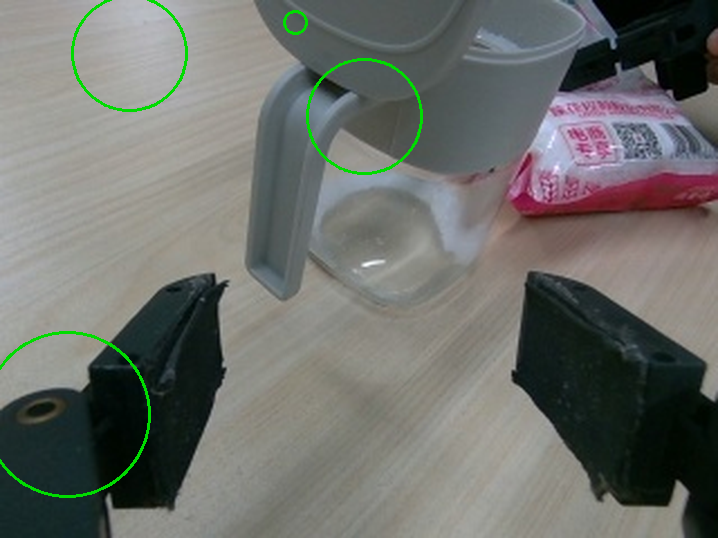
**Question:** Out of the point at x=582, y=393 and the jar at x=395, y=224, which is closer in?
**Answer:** the point at x=582, y=393

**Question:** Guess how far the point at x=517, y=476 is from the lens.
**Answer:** approximately 15.9 cm

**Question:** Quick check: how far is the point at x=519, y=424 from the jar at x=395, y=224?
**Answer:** approximately 10.5 cm

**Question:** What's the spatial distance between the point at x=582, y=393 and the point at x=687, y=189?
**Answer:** approximately 23.9 cm

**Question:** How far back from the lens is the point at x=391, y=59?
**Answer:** approximately 11.1 cm

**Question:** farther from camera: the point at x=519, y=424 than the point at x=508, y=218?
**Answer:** no

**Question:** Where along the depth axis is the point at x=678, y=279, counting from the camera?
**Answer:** approximately 24.5 cm

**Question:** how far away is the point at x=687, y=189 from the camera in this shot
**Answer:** approximately 26.7 cm

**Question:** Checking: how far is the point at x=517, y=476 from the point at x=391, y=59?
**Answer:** approximately 13.1 cm

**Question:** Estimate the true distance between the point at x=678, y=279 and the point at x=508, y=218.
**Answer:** approximately 8.6 cm

